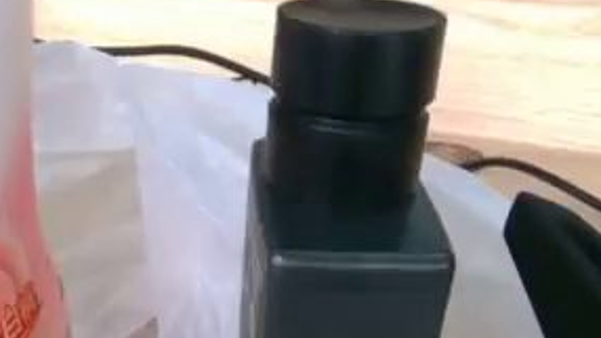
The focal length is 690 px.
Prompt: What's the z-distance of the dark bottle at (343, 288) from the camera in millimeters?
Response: About 129 millimetres.

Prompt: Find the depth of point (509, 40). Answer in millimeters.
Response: About 443 millimetres.

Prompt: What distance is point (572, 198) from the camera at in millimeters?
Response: About 407 millimetres.

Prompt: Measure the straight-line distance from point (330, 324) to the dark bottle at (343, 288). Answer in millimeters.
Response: About 8 millimetres.

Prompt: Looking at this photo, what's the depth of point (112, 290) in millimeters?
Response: About 254 millimetres.

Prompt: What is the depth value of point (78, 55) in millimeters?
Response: About 257 millimetres.

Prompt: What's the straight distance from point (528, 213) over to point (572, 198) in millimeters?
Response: About 307 millimetres.

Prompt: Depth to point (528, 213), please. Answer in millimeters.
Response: About 121 millimetres.

